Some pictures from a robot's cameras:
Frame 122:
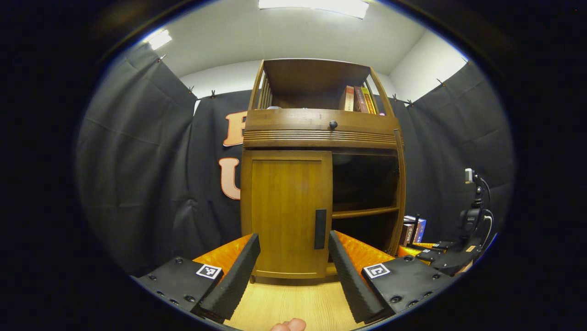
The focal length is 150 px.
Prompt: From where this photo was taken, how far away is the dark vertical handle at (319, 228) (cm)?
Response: Roughly 38.4 centimetres.

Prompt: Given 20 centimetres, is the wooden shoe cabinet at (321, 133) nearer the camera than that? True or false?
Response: False.

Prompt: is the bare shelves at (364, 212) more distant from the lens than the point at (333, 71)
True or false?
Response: False.

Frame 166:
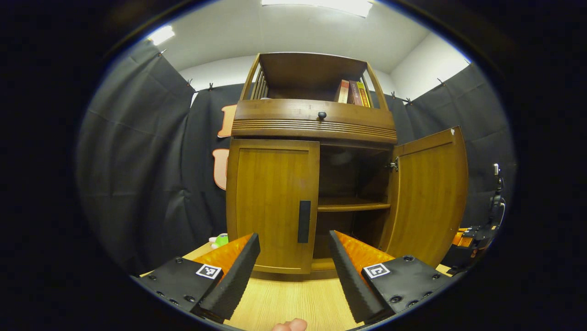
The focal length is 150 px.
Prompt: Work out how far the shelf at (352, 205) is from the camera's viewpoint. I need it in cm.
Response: Roughly 46.5 centimetres.

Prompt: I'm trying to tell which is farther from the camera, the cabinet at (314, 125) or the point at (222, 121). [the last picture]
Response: The point at (222, 121).

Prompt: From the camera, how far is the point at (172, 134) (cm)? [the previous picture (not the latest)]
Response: Roughly 70.6 centimetres.

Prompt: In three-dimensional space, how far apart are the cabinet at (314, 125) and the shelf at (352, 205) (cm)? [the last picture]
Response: Roughly 33.2 centimetres.

